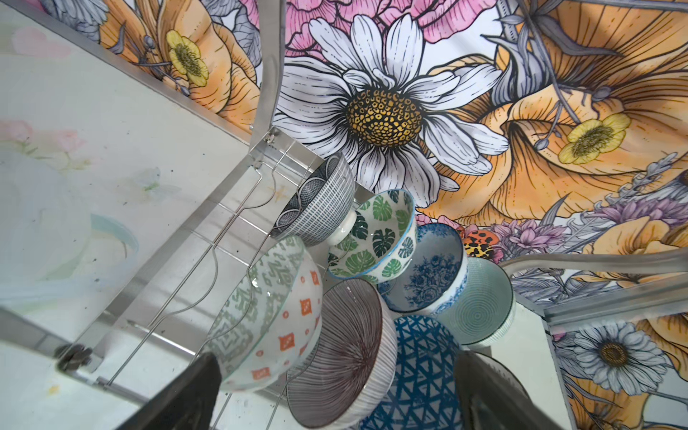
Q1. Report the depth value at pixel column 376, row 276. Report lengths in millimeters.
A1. The camera is 239mm from pixel column 376, row 276.

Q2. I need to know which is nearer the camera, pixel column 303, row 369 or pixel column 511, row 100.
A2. pixel column 303, row 369

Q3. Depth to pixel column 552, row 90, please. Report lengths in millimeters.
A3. About 269mm from the camera.

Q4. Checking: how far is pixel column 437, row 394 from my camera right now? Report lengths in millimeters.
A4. Close to 229mm.

